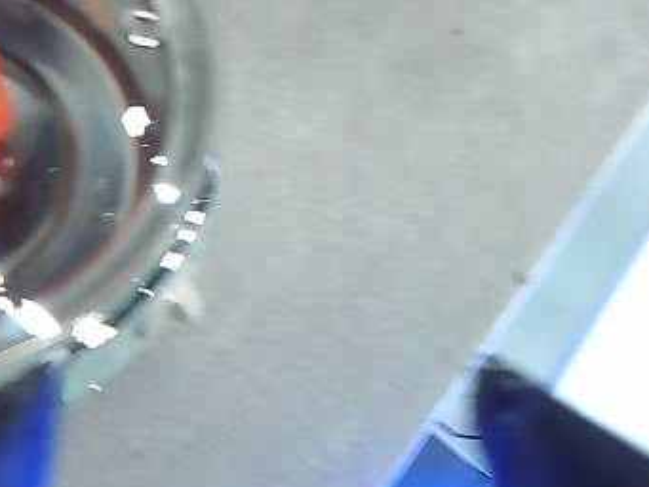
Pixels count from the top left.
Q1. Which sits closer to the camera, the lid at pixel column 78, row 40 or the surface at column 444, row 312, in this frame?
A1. That would be the lid at pixel column 78, row 40.

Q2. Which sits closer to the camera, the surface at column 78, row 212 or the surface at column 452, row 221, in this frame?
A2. That would be the surface at column 78, row 212.

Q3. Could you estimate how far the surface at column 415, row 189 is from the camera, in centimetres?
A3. About 51.1 centimeters from the camera.

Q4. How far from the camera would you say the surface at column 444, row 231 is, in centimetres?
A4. Maybe 50.7 centimeters.

